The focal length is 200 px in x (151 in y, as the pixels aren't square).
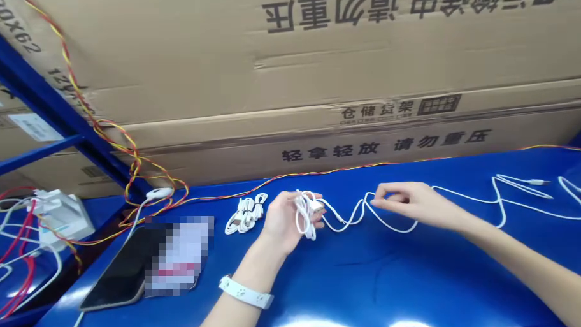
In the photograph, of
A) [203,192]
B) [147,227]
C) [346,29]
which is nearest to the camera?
[346,29]

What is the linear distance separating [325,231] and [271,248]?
13.3 cm

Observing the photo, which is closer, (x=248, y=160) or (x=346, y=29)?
(x=346, y=29)

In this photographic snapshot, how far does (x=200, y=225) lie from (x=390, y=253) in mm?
351

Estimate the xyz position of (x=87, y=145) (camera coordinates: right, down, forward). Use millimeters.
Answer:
(-430, -50, 449)

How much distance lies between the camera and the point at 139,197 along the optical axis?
1.863 ft

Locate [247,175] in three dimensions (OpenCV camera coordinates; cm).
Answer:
(-10.7, 4.1, 51.7)

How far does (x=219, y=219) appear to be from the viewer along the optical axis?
17.04 inches

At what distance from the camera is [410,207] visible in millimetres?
258

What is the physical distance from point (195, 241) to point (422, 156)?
58.4 centimetres

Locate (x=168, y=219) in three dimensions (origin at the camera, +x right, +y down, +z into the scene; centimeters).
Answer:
(-23.9, 14.5, 41.2)

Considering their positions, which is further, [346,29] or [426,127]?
[426,127]

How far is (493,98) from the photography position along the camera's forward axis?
1.246 ft

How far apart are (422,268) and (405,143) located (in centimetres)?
32.8

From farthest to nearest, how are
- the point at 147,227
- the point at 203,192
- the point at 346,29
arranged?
the point at 203,192, the point at 147,227, the point at 346,29

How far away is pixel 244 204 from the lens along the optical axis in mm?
436

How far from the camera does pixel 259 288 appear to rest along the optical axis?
0.244 metres

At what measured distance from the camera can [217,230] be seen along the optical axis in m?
0.404

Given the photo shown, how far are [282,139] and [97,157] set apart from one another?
0.418 metres

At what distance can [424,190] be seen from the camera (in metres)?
0.267

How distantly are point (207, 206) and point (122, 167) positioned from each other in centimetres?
23.7

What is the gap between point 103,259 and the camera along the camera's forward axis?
0.379m
